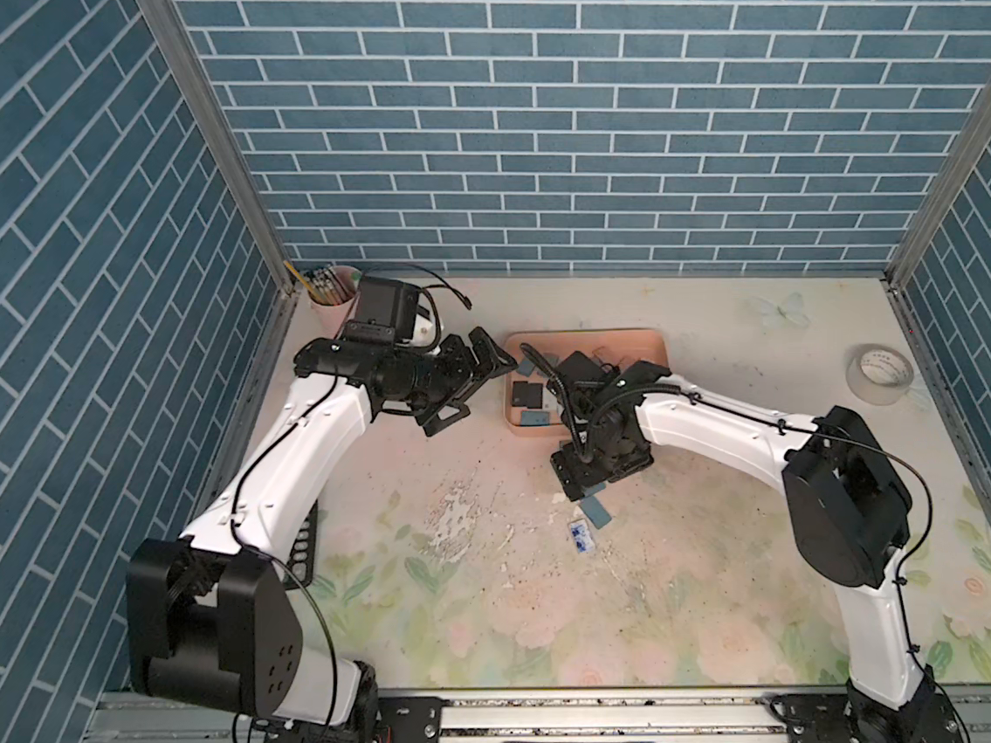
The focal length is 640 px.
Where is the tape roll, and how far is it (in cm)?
(878, 374), 110.1 cm
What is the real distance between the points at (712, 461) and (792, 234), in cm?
70.7
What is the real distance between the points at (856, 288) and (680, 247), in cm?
34.5
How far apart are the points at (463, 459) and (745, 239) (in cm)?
66.0
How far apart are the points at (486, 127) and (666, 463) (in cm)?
60.4
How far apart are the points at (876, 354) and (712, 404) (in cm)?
60.0
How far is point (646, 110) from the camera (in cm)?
100.6
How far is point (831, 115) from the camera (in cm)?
101.8
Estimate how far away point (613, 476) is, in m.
0.829
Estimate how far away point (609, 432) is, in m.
0.701
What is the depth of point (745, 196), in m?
1.125
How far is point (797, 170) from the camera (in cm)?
109.5
